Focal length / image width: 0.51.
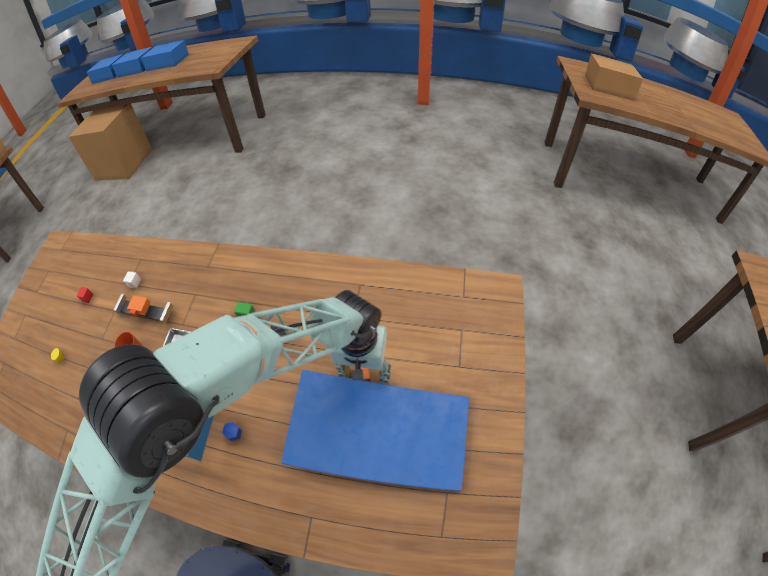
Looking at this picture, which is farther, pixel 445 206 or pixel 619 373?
pixel 445 206

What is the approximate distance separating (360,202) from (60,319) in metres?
1.910

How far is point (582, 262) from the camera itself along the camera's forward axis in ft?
7.415

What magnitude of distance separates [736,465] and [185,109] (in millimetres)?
5442

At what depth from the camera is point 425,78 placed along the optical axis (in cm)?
302.2

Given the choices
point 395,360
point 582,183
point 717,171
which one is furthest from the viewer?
point 717,171

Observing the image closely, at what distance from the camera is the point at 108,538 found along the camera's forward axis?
1379 millimetres

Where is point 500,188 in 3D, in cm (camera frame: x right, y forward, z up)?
(82.1, 262.5, 70.1)

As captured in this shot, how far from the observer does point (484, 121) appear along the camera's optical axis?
10.190ft

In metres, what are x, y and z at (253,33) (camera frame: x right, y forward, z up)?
(-1.353, 3.325, 2.638)

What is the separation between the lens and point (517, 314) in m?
1.189

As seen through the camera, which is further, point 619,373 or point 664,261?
point 664,261

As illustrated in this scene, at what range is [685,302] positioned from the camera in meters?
2.072

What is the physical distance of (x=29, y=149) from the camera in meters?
3.547

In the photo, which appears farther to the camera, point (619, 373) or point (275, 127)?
point (275, 127)

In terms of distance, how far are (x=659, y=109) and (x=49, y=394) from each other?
3.587 meters

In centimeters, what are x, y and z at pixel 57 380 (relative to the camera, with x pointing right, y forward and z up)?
(-119.9, 106.4, -34.0)

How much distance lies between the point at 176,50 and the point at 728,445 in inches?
183.28

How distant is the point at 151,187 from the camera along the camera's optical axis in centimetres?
278.3

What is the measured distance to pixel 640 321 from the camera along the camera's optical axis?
6.610 feet

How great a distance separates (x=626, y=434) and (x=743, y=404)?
100.3cm

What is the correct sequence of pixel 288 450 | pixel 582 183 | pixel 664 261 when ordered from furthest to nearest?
pixel 582 183 > pixel 664 261 > pixel 288 450

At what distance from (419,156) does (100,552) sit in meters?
2.891
